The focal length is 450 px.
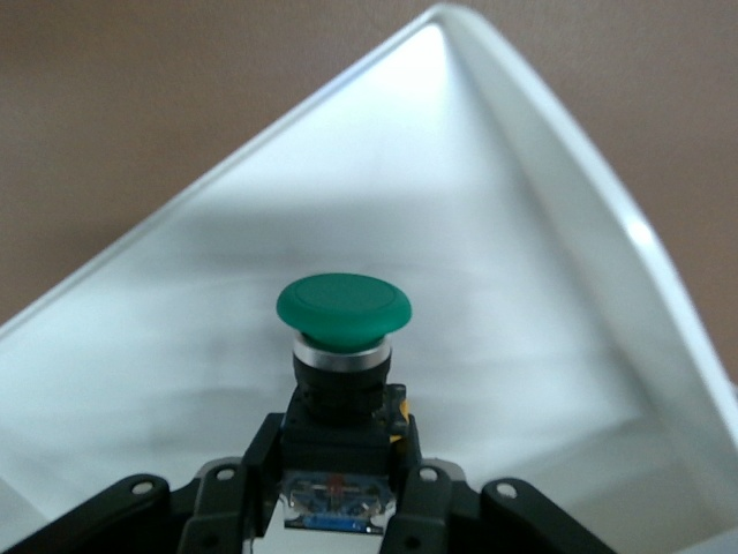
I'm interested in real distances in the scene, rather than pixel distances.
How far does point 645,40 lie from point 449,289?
0.500ft

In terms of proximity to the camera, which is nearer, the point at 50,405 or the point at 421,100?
the point at 421,100

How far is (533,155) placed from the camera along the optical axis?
0.736ft

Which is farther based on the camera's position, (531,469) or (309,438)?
(531,469)

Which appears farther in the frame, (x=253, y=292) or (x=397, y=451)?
(x=253, y=292)

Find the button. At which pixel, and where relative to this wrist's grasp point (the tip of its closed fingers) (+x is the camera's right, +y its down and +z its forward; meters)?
(344,306), offset (0.003, -0.052, -0.031)

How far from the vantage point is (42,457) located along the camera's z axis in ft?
0.840

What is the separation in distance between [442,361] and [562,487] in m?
0.105

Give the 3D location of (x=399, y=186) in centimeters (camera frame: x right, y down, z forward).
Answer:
(1.4, -4.6, 22.4)

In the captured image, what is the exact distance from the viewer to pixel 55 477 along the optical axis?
258 mm

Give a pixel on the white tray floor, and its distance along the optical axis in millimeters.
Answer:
[519, 289], 244 millimeters

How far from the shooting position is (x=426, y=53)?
0.701ft

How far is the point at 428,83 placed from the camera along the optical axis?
217 millimetres

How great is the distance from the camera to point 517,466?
0.268 meters

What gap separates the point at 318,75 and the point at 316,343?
149 millimetres

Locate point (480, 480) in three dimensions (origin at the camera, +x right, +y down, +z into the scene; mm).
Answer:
(66, 123, 271)

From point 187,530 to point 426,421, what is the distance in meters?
0.188

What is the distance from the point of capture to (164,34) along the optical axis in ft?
0.702

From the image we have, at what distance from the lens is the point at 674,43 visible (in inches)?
8.37
